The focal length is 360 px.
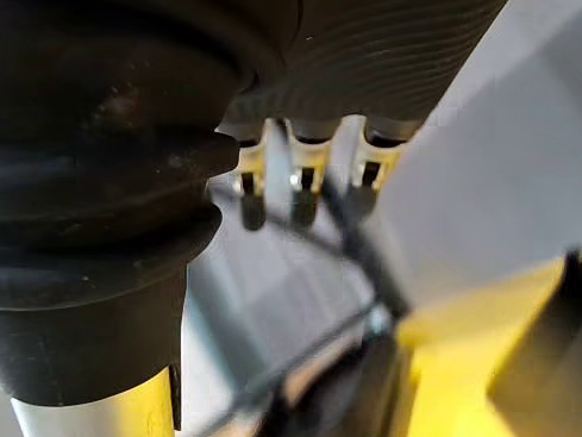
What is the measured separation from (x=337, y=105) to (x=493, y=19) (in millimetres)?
36

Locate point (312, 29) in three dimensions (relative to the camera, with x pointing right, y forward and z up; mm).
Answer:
(4, 70, 34)

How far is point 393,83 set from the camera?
0.09 m

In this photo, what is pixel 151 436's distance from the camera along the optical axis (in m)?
0.07

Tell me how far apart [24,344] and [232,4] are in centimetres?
6.6

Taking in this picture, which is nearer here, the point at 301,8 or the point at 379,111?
the point at 301,8

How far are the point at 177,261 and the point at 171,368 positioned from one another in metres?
0.03

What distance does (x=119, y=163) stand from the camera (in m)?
0.05

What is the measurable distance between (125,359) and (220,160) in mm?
43

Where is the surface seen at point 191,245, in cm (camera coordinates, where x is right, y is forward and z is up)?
(-1.9, 6.6, -0.5)

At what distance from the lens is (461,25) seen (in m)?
0.08

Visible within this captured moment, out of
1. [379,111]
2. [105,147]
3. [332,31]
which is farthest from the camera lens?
[379,111]

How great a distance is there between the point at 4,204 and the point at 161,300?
0.03 m

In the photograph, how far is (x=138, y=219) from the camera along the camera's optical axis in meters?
0.06

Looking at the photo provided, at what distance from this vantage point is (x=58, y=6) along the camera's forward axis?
0.04 meters

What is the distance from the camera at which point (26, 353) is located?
0.193ft

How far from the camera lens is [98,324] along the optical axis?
6.1 centimetres

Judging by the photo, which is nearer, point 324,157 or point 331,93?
point 331,93

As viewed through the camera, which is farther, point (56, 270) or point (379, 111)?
point (379, 111)

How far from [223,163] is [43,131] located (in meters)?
0.03

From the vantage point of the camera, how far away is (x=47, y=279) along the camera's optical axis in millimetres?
52

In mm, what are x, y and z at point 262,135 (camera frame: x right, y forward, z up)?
(-11, 139, 31)

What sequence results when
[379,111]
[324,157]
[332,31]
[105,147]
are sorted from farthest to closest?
[324,157] → [379,111] → [332,31] → [105,147]
